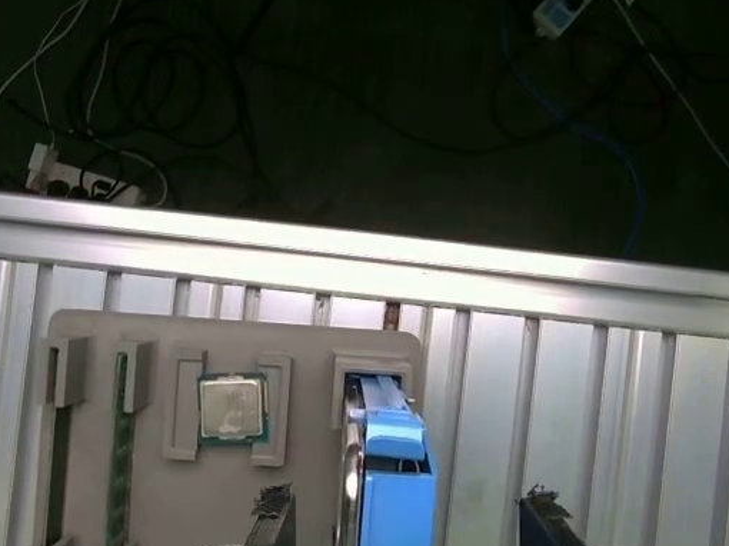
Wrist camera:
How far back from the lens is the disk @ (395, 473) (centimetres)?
16.0 centimetres
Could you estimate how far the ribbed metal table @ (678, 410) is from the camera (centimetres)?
32.3 centimetres
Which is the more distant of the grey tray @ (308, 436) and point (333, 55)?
point (333, 55)
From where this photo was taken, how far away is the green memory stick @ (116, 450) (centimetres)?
28.2 centimetres
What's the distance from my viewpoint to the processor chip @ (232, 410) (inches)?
11.6 inches
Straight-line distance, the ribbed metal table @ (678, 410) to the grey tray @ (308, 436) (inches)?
8.3 inches
